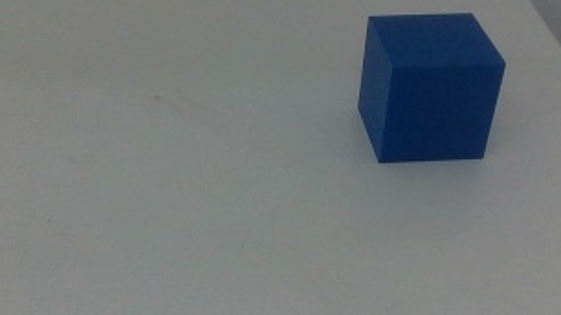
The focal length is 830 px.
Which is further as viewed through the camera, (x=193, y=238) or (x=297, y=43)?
(x=297, y=43)

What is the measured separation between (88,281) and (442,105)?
6.75 inches

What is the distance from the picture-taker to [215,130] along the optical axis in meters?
0.407

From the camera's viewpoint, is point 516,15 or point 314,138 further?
point 516,15

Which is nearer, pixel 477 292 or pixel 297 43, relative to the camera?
pixel 477 292

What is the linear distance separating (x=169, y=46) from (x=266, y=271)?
7.77 inches

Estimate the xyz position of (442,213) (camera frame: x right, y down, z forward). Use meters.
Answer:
(0.070, 0.024, 0.362)

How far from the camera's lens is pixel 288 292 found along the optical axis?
31.6 cm

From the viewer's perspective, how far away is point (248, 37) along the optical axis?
0.492 meters

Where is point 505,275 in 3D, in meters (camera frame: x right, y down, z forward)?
(0.089, 0.047, 0.329)

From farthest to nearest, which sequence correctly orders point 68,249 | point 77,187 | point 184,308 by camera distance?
1. point 77,187
2. point 68,249
3. point 184,308

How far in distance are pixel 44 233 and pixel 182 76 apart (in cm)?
14.3

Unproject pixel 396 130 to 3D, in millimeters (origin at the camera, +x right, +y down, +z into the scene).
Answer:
(52, -12, 378)

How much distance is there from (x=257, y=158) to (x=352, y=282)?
0.305 ft

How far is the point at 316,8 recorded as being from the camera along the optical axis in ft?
1.737

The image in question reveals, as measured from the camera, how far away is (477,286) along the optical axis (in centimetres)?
32.3

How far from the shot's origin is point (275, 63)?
467mm

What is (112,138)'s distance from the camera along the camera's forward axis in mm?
398

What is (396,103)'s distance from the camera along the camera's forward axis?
369mm

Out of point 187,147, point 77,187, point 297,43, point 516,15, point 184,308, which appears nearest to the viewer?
point 184,308

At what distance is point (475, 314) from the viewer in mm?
311

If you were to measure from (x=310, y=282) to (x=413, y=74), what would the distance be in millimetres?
103

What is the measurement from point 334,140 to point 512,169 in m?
0.084
